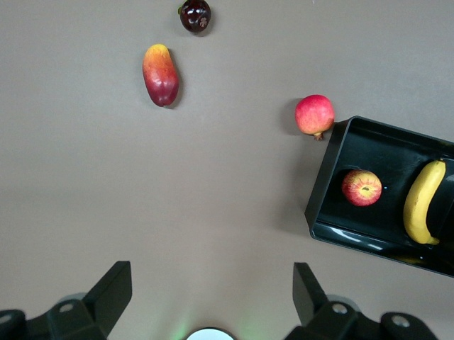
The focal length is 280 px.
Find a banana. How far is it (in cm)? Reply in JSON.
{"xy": [422, 202], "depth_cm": 56.6}
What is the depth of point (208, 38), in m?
0.568
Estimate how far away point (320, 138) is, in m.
0.562
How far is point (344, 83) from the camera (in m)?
0.570
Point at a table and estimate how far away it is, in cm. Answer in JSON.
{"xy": [213, 284], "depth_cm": 67.1}
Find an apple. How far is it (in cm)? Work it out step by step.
Pixel: (362, 187)
Endpoints: (361, 170), (361, 206)
Span in pixels = 206 − 170 = 36 px
Actual span ≈ 7.3 cm
Distance from the camera = focal length × actual span / span in pixels = 280 × 7.3 / 36 = 56.8 cm
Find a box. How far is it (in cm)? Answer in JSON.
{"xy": [324, 185], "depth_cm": 52.8}
